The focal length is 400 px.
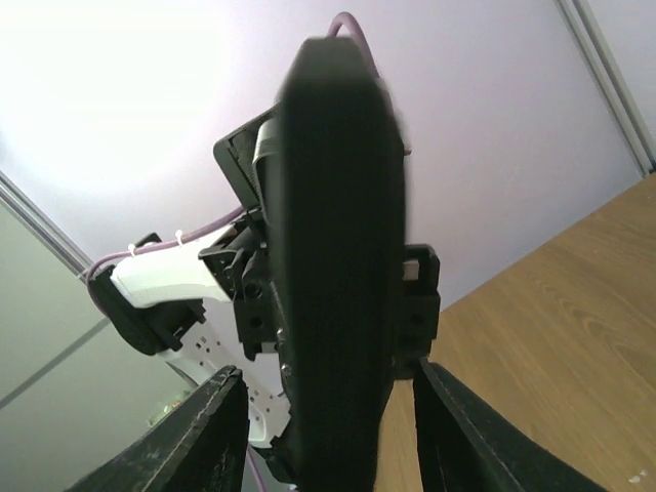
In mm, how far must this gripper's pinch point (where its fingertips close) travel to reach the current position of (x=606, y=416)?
484

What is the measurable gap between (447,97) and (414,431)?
57.4 cm

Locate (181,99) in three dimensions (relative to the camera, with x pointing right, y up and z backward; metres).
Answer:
(-0.271, 0.271, -0.731)

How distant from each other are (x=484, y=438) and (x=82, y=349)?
1.073 metres

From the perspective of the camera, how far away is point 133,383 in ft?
3.134

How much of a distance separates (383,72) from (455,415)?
29.17 inches

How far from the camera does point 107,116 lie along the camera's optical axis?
73.7cm

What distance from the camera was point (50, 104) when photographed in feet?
2.391

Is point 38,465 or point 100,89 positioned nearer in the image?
point 100,89

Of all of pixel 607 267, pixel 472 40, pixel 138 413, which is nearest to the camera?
pixel 607 267

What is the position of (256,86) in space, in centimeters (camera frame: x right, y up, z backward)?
(-13.2, 29.2, -72.6)

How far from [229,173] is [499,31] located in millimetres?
656

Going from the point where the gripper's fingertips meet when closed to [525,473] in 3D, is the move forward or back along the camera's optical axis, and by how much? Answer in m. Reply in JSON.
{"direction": "back", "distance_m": 0.042}

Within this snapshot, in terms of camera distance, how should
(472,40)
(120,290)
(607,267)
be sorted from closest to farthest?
(120,290), (607,267), (472,40)

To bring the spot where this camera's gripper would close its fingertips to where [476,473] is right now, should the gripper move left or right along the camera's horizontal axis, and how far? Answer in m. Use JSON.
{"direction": "right", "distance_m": 0.021}

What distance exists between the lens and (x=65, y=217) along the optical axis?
799 mm

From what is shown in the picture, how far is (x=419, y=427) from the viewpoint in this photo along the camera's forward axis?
8.6 cm

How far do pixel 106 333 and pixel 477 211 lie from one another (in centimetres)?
86.0

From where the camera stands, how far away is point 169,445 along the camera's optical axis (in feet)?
0.202

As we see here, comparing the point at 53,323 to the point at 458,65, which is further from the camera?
the point at 53,323

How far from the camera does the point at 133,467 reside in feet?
0.184

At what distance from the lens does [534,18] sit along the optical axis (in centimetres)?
69.3

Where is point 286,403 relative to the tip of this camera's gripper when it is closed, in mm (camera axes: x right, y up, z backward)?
(-62, -190, -476)

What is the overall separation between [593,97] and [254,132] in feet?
2.486

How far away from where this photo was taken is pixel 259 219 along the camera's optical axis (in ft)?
0.924

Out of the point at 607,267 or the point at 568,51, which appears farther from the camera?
the point at 568,51

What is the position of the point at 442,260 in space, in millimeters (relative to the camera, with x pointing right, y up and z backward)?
(235, -28, -838)
